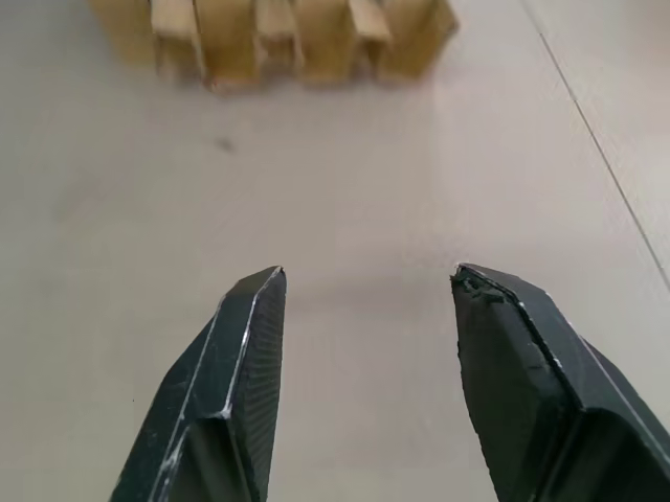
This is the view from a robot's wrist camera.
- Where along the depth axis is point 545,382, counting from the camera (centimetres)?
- 6.1 centimetres
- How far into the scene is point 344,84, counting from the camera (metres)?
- 0.230 metres
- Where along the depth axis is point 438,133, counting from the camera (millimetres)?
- 223 millimetres
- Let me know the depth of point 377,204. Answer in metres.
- 0.198 metres
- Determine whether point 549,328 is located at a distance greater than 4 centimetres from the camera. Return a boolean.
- true
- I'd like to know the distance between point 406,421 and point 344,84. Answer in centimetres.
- 18.4 centimetres
